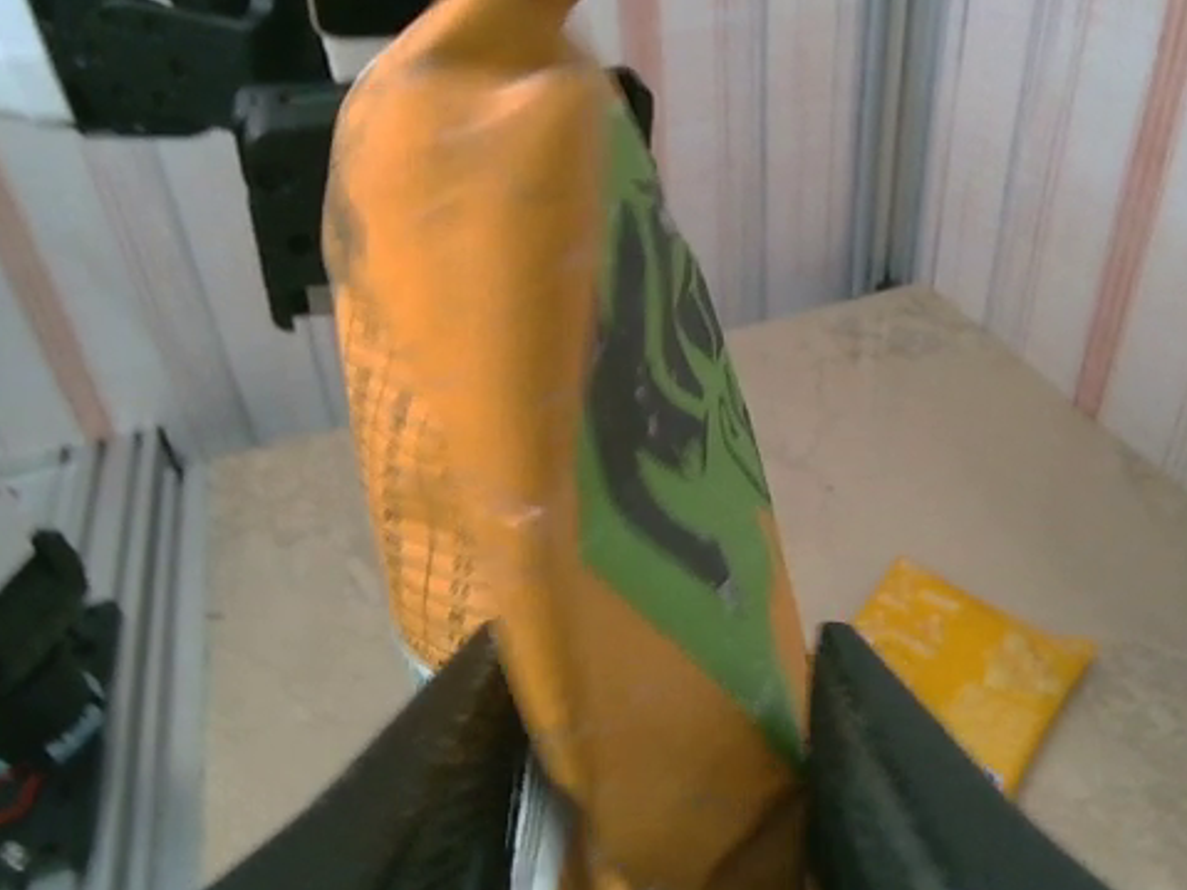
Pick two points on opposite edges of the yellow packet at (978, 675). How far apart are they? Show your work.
Actual size ≈ 12.4 cm
Endpoints: (864, 608), (1052, 719)
Size in pixels = √((1052 − 864)² + (719 − 608)²) = 218 px
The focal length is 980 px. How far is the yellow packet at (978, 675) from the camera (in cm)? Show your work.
Distance from the camera = focal length × actual size ÷ size in pixels = 980 × 12.4 ÷ 218 = 55.7 cm
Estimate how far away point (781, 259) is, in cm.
102.1
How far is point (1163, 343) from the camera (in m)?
0.727
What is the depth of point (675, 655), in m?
0.084
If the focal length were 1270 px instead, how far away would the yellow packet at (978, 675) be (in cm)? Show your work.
Distance from the camera = focal length × actual size ÷ size in pixels = 1270 × 12.4 ÷ 218 = 72.2 cm
